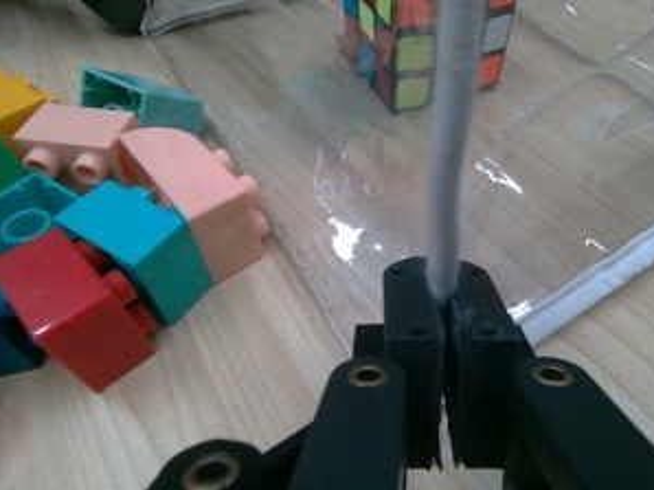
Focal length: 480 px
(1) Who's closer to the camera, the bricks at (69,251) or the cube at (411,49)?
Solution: The bricks
